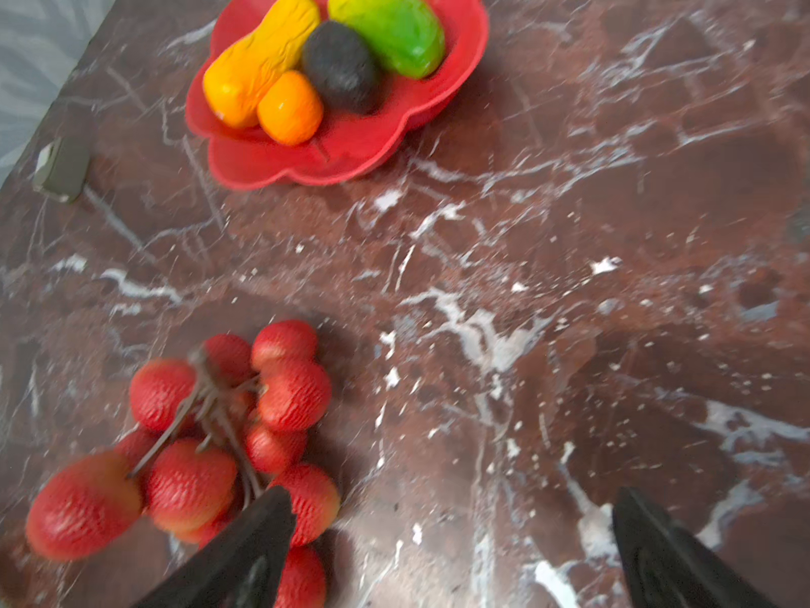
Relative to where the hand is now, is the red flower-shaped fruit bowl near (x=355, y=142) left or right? Looks like left.
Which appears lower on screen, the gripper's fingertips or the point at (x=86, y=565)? The point at (x=86, y=565) is lower in the picture.
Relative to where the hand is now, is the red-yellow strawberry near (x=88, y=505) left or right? Looks like left.
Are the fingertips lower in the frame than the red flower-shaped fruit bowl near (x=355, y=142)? Yes.
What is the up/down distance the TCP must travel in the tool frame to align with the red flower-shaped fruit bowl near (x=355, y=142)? About 7.3 cm up.
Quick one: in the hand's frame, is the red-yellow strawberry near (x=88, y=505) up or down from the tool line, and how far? I'd say 5.0 cm down.
